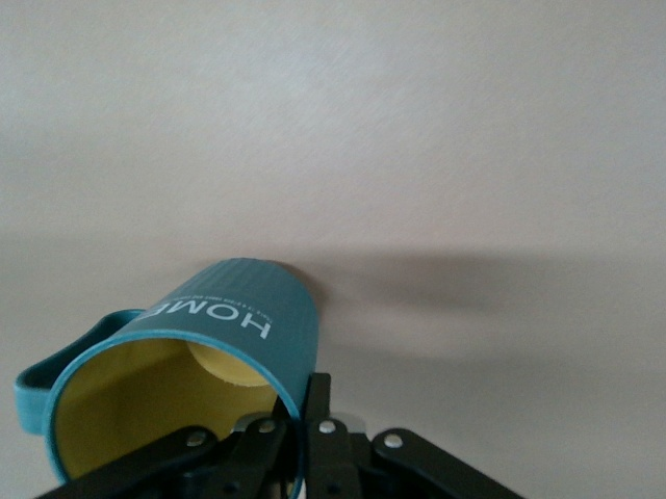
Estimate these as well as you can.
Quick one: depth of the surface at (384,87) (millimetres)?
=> 200 mm
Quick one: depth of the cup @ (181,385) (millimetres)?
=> 198 mm
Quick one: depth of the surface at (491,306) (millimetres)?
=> 213 mm
